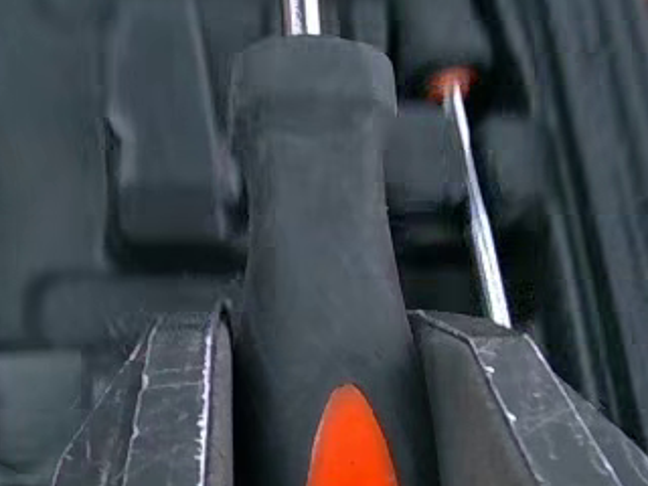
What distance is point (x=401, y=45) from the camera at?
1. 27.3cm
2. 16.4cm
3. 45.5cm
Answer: 2.
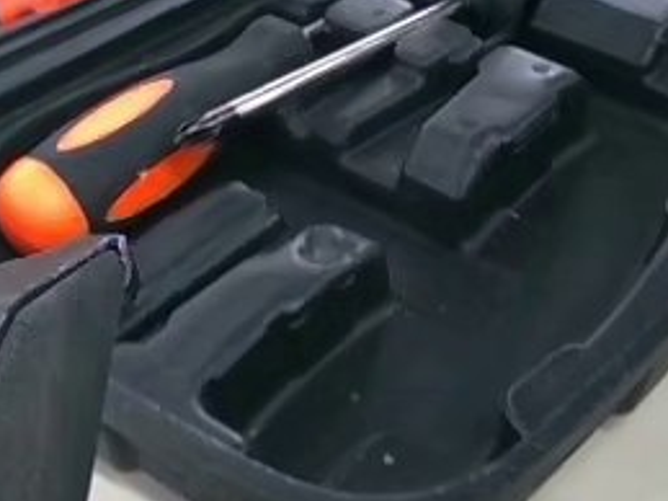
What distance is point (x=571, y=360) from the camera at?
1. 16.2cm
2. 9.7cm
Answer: 1.
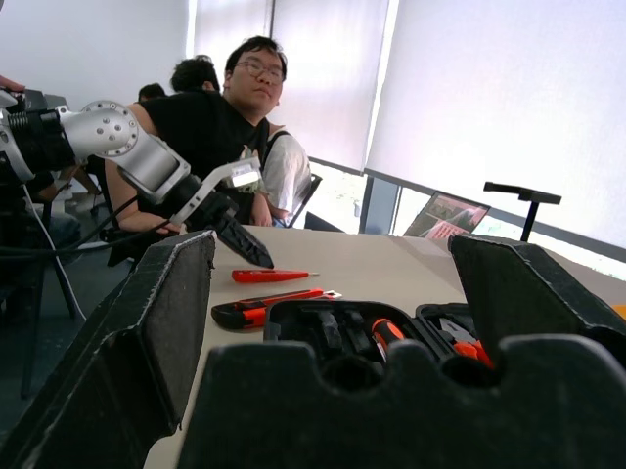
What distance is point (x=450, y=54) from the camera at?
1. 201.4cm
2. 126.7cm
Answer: 2.
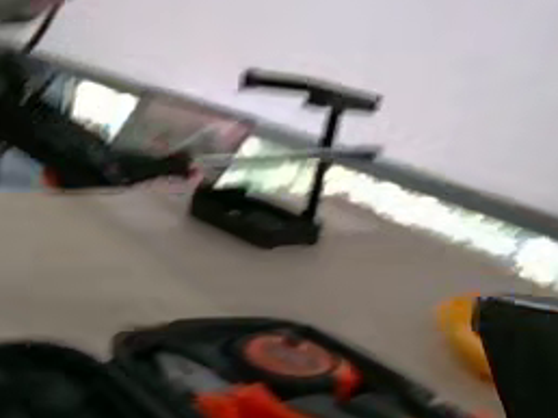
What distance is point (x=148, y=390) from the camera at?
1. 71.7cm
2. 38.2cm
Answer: 2.
